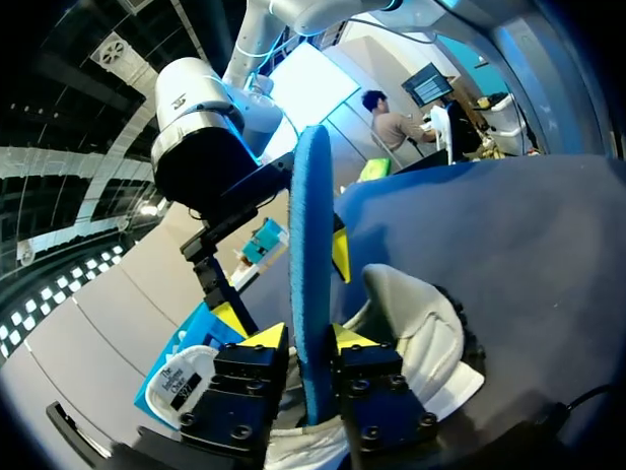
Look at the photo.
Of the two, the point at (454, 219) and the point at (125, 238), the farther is the point at (125, 238).
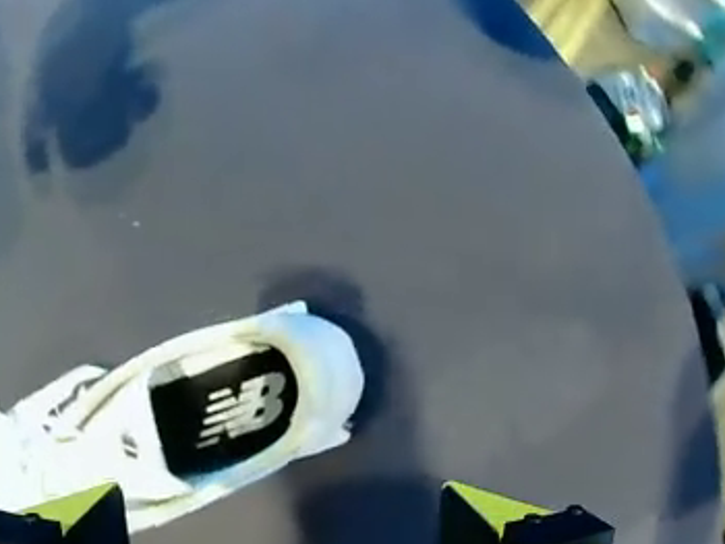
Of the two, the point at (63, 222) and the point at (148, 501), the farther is the point at (63, 222).
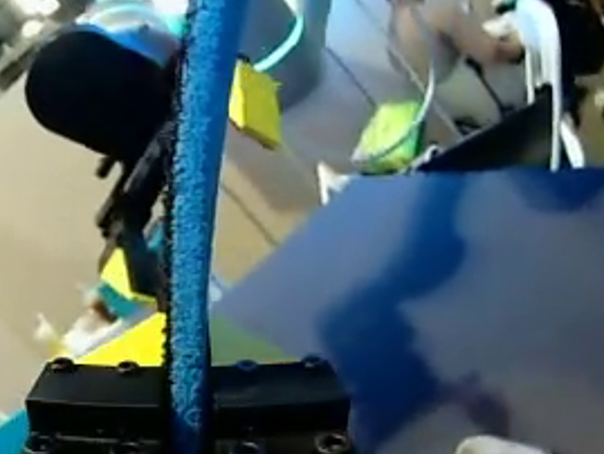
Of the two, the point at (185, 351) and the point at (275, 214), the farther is the point at (275, 214).
